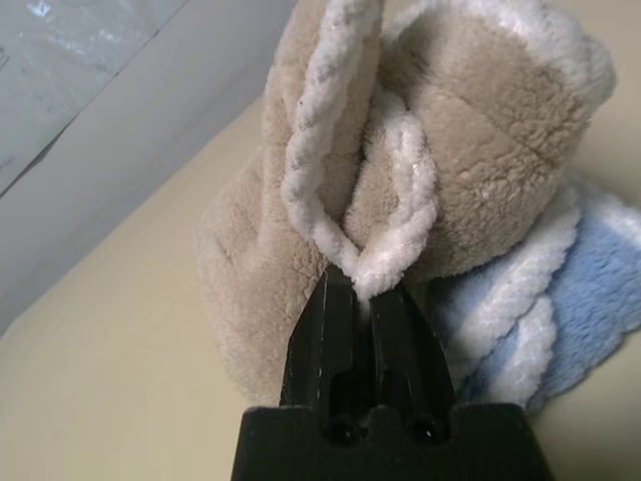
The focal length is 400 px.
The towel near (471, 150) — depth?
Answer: roughly 0.101 m
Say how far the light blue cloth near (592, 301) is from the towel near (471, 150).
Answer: roughly 0.062 m
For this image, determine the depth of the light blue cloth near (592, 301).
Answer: roughly 0.118 m
